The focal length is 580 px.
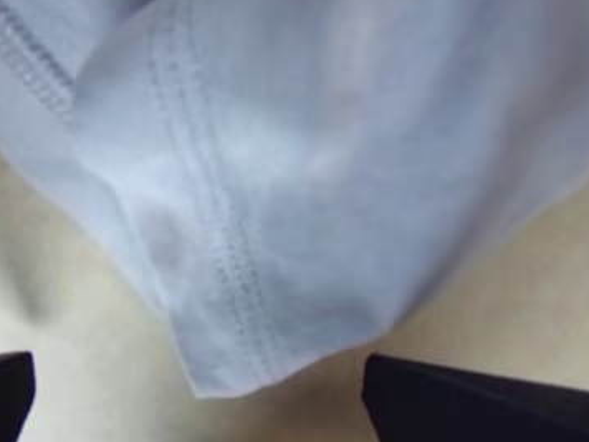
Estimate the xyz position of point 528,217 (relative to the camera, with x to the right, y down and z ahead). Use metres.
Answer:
(0.054, -0.001, 0.124)

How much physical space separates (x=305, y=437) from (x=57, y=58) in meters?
0.119

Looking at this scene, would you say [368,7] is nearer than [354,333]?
Yes

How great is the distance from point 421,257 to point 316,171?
0.033 m

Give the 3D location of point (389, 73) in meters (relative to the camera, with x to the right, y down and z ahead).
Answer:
(0.017, -0.025, 0.094)

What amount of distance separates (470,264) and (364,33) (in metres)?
0.063

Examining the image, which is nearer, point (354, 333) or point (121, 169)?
point (121, 169)

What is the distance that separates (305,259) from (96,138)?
0.044 metres

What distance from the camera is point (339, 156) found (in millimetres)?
100

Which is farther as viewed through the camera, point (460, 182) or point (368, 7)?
point (460, 182)

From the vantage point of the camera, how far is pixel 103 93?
83mm

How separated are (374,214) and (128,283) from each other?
5.1 cm

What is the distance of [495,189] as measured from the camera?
0.114 meters

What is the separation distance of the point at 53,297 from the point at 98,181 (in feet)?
0.101

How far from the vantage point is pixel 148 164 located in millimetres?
90

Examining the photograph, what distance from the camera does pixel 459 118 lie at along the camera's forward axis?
102 millimetres

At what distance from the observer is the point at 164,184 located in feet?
0.304

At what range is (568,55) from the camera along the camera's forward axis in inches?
4.04

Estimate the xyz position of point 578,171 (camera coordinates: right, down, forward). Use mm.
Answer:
(66, -11, 120)

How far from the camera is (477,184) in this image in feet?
0.365

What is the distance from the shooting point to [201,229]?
3.77 inches
